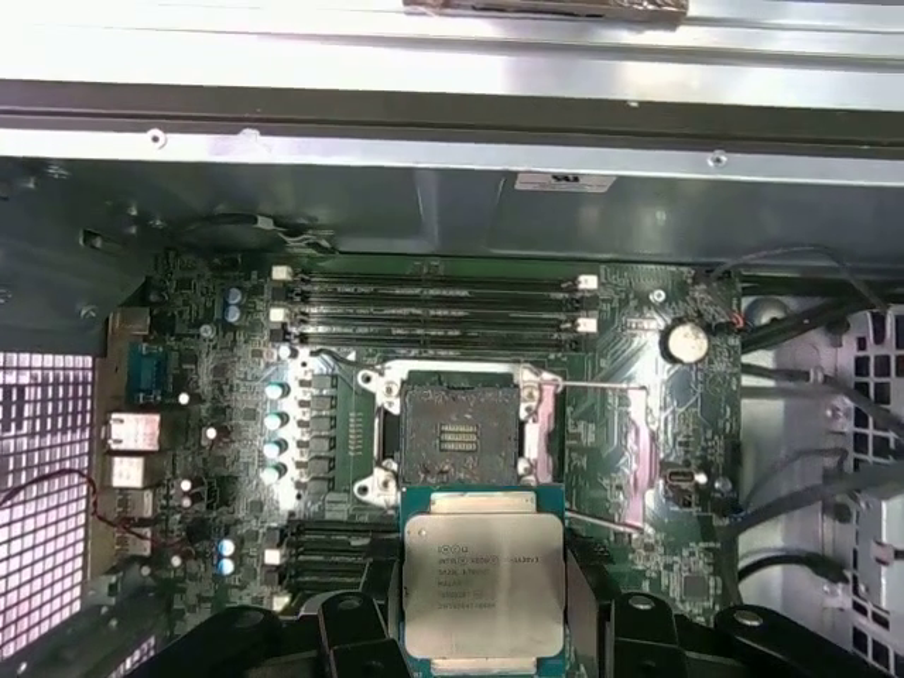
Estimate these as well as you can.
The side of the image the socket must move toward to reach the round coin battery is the right.
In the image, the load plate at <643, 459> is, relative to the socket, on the right.
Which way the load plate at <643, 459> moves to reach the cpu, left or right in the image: left.
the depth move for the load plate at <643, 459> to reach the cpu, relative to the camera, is closer
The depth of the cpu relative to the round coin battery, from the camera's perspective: closer.
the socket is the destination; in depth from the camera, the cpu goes farther
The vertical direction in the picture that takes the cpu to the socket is up.
